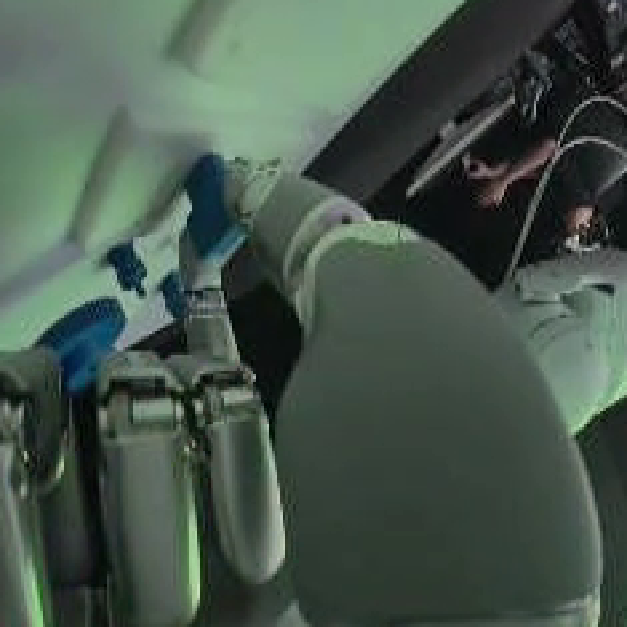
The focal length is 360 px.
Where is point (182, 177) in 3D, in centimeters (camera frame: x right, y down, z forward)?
(-5.0, -4.2, 13.0)

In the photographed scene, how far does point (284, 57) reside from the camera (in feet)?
0.360

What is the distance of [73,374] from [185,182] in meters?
0.108

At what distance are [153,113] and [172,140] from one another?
0.016 m

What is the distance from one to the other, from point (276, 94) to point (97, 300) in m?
0.121

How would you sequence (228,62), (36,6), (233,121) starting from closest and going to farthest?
(36,6)
(228,62)
(233,121)

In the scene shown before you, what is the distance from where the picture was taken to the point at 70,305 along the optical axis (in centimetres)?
14.7

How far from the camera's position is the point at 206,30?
0.255 feet

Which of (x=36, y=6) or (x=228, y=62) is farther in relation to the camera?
(x=228, y=62)

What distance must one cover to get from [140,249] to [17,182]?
0.090 metres

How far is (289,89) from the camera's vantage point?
132 millimetres

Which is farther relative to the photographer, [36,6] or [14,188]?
[14,188]

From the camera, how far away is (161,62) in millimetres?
79

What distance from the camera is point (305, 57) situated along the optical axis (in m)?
0.119

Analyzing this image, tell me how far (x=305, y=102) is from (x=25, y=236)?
120 millimetres

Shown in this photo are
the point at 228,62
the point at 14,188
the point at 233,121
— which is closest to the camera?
the point at 14,188

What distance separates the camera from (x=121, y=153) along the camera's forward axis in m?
0.091

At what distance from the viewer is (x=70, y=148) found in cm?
7.6

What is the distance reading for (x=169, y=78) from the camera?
0.279 ft

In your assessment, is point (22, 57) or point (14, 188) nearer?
point (22, 57)

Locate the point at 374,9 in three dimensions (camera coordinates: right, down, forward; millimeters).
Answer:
(25, -94, 120)

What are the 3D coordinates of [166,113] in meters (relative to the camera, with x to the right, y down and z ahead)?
(-0.043, -0.048, 0.094)

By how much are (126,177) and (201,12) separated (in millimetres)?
49
